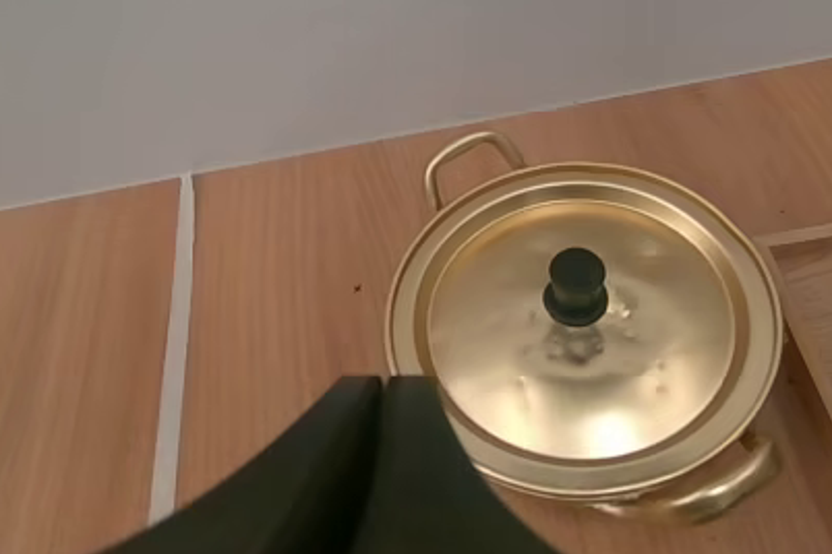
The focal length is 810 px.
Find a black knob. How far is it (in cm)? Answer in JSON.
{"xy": [574, 294], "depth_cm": 32.9}
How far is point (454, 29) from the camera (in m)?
0.482
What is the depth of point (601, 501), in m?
0.302
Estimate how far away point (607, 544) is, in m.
0.358
